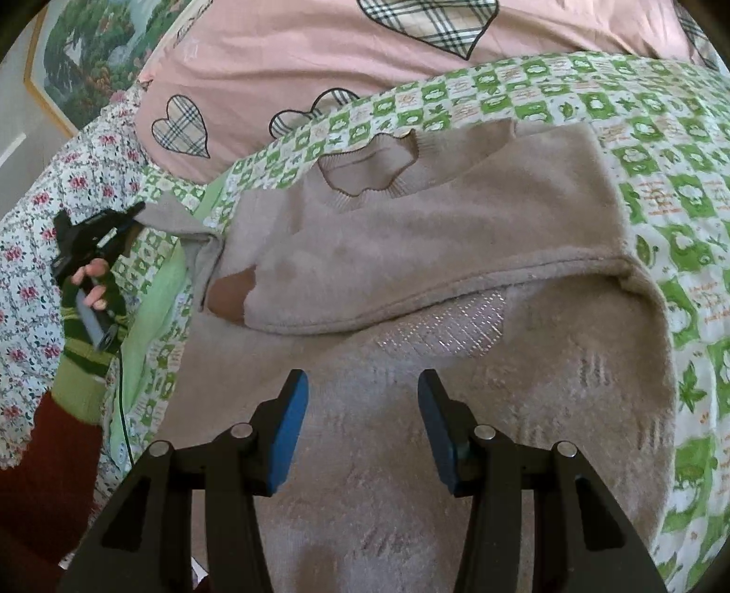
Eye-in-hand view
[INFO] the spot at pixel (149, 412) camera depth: 12.1 in.
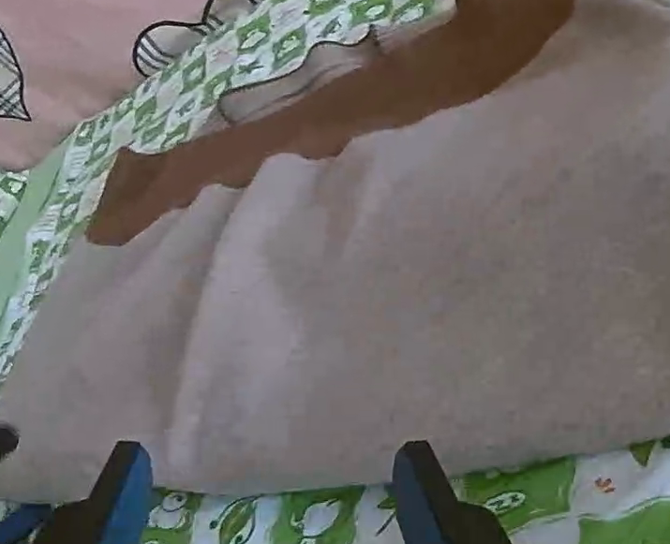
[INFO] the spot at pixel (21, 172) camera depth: 28.9 in.
